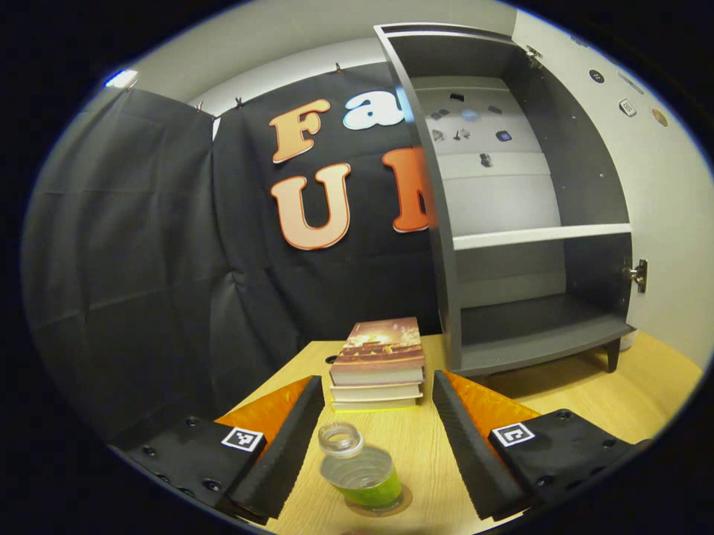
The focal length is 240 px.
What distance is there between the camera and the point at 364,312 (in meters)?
0.775

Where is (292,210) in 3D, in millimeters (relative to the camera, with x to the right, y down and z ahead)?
(-228, -226, 793)

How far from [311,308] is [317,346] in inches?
6.30

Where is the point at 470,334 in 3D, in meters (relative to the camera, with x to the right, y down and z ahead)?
(0.204, 0.139, 0.380)

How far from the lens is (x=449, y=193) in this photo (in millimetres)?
524

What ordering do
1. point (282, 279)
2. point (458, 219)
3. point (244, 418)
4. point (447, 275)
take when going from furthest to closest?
point (282, 279) → point (458, 219) → point (447, 275) → point (244, 418)

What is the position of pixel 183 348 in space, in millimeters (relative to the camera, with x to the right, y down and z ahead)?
(-579, 298, 584)

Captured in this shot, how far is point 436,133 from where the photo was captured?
20.42 inches

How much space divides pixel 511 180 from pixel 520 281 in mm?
289

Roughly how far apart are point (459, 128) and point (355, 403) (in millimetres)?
793

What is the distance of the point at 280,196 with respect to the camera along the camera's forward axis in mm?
803

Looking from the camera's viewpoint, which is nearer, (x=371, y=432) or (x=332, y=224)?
(x=371, y=432)

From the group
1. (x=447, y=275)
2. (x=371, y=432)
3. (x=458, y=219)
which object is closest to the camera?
(x=447, y=275)

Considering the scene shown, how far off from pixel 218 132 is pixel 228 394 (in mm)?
1356

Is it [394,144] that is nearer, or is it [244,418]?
[244,418]

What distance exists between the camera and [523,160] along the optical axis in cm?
44.7

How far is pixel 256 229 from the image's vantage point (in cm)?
86.4

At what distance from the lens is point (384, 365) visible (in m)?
0.382

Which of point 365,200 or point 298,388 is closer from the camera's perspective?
point 298,388

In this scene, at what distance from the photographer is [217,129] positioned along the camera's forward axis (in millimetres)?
886

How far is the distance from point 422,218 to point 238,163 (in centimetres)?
83.6

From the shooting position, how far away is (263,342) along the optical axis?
86.4 centimetres

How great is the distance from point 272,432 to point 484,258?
540mm
